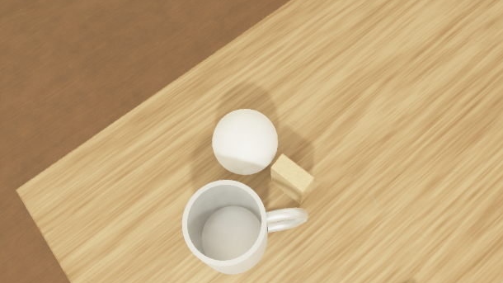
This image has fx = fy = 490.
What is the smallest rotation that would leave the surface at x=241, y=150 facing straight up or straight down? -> About 34 deg.
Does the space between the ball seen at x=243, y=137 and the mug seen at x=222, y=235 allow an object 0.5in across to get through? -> Yes.
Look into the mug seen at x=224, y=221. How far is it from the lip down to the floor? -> About 3.4in.
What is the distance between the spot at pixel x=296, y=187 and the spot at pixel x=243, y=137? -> About 2.7in.
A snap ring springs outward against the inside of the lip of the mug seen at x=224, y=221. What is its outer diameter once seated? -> About 2.5in.
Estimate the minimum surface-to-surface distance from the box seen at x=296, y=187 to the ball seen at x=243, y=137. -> About 0.3in.
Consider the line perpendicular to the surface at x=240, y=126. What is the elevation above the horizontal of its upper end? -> About 81 deg.
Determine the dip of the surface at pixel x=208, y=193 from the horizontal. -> About 89 deg.
